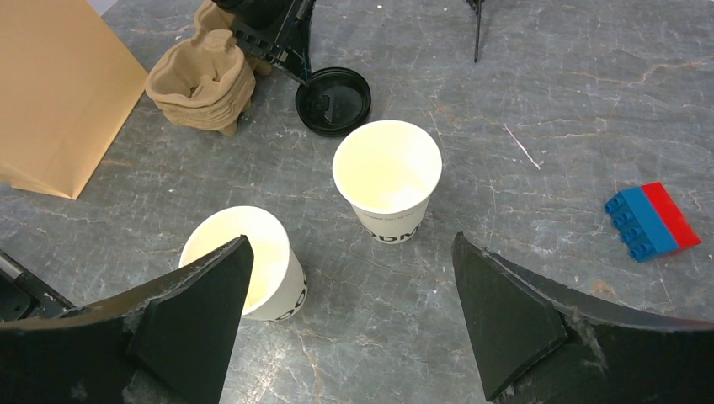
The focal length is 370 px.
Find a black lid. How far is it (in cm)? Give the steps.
Position in the image: (333, 101)
Endpoints: (295, 102), (370, 102)
Size in pixels = 370 - 295 = 75 px
Actual size ~ 9.2 cm
Distance from the camera = focal length * actual size / size in pixels = 370 * 9.2 / 75 = 45.4 cm
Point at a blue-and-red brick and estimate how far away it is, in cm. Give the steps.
Position in the image: (658, 235)
Endpoints: (629, 189), (669, 254)
Size in pixels = sqrt((669 - 629)**2 + (254 - 189)**2) = 76 px
Actual size ~ 6.6 cm
Distance from the camera = focal length * actual size / size in pixels = 370 * 6.6 / 76 = 32.1 cm
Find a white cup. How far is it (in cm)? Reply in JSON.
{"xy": [387, 156], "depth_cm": 32.0}
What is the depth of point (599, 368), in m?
0.061
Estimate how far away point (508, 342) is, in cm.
9.6
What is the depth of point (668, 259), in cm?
34.1
